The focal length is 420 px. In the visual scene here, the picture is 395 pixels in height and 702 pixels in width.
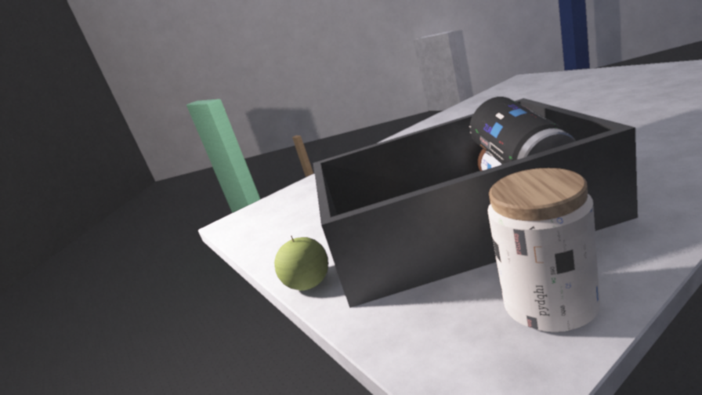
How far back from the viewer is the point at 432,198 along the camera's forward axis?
1.608 ft

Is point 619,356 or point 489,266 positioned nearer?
point 619,356

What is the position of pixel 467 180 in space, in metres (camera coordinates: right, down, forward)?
(0.134, -0.019, 0.487)

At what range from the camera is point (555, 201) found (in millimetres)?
354

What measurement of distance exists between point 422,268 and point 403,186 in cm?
25.1

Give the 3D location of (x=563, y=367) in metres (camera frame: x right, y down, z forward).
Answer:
(0.185, 0.147, 0.368)

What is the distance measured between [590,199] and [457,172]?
0.38m

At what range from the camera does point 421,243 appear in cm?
50.9

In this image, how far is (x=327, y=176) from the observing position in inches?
28.56

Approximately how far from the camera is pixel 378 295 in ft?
1.73

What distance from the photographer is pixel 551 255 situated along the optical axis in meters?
0.37

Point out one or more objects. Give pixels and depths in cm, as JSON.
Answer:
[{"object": "jar", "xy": [514, 130], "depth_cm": 53.8}]

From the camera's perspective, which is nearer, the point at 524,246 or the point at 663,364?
the point at 524,246

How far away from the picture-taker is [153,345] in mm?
1667

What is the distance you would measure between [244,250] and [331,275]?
0.762ft

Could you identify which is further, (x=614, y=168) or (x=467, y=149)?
(x=467, y=149)

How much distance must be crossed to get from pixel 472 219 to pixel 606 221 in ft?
0.58

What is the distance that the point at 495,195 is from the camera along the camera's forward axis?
393 millimetres
